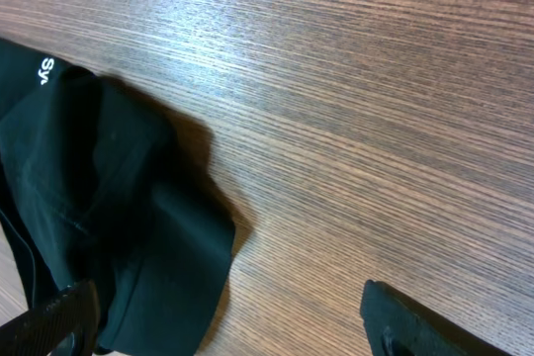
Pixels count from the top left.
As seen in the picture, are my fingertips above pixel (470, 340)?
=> Yes.
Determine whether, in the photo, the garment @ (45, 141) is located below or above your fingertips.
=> The garment @ (45, 141) appears above the fingertips in the photo.
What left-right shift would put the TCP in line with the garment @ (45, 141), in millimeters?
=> In the left-right direction, the garment @ (45, 141) is displaced from the claw by 120 mm left.
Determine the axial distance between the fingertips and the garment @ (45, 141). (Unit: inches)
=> Along the tool axis, the garment @ (45, 141) sits beyond the tool tip by 4.6 in.
